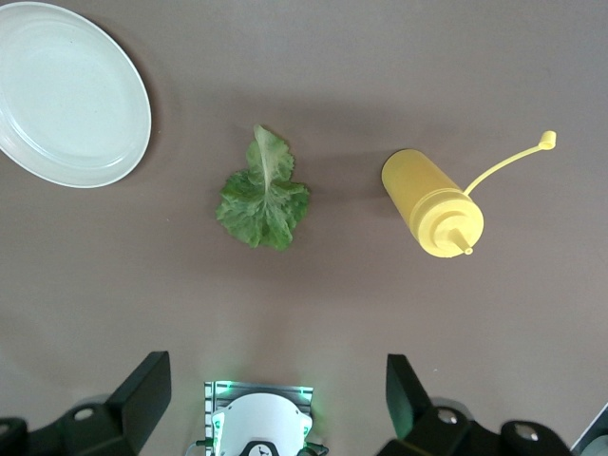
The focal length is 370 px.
Query: Give me the depth of the spot at x=184, y=335. (Unit: inches)
Result: about 24.1 inches
Query: Give me the depth of the spot at x=266, y=219. (Unit: inches)
Result: about 19.6 inches
Query: Give me the depth of the spot at x=44, y=421. (Unit: inches)
Result: about 27.6 inches
Query: Give me the depth of the spot at x=106, y=67. (Unit: inches)
Result: about 16.3 inches
Query: Give me the depth of the spot at x=329, y=110. (Unit: inches)
Result: about 17.7 inches
